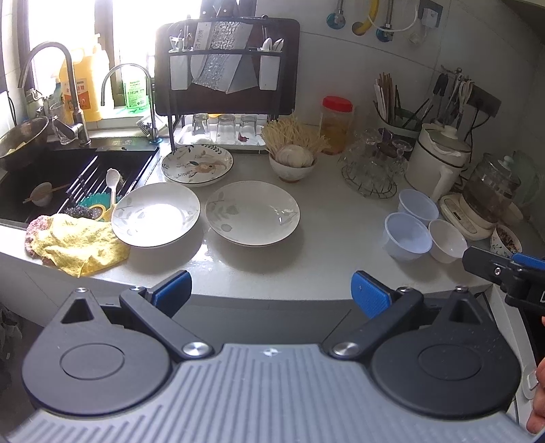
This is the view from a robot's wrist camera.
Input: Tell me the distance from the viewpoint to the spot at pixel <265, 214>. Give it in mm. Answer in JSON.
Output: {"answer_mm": 530}
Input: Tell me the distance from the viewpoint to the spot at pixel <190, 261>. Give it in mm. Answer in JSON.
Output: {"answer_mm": 432}
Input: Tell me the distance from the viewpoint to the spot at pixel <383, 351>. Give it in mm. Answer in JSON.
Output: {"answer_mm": 55}
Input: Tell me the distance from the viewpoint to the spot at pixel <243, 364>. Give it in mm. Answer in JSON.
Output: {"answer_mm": 54}
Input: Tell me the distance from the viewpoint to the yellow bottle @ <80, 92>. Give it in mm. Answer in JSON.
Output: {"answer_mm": 636}
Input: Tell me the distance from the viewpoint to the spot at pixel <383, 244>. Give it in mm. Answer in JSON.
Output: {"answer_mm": 513}
